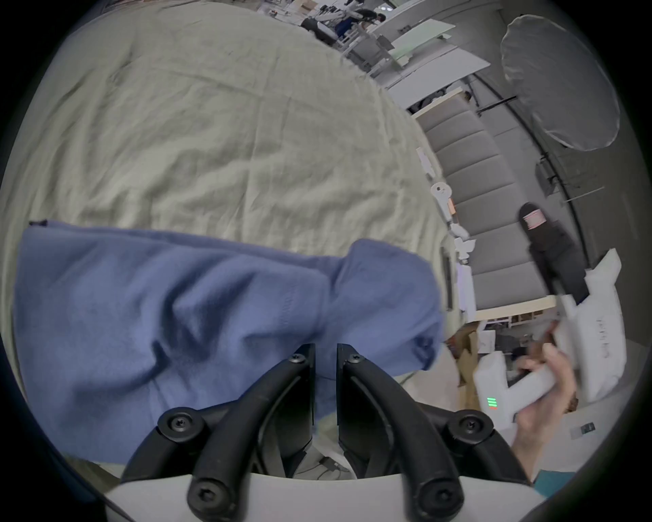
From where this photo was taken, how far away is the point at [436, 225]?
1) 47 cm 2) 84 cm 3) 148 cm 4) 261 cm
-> 1
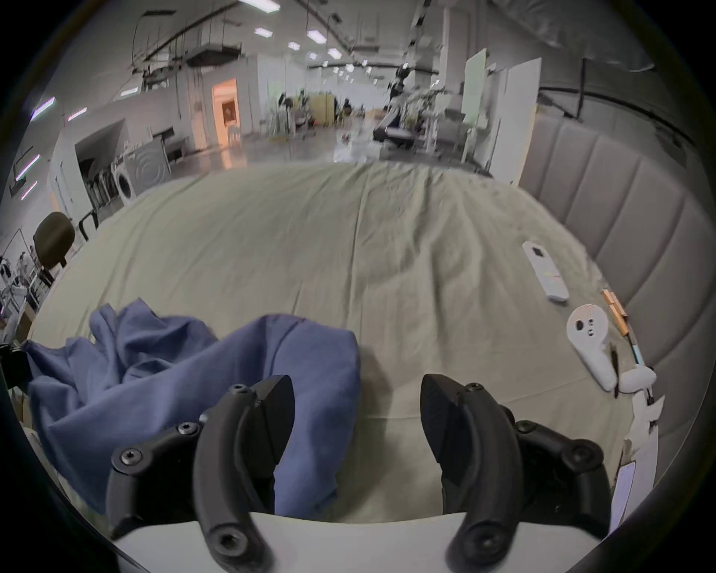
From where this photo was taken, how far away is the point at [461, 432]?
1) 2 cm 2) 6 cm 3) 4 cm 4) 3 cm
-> 2
